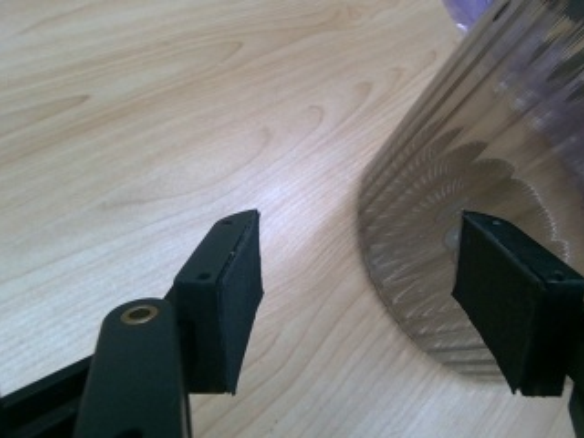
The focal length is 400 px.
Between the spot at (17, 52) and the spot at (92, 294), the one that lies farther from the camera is the spot at (17, 52).
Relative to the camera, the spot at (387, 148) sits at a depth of 20.4 centimetres.
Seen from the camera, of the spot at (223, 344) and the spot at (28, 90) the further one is the spot at (28, 90).
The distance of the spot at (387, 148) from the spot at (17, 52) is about 19.3 centimetres.
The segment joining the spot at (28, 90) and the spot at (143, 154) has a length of 6.1 centimetres.
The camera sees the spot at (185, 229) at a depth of 19.6 centimetres.
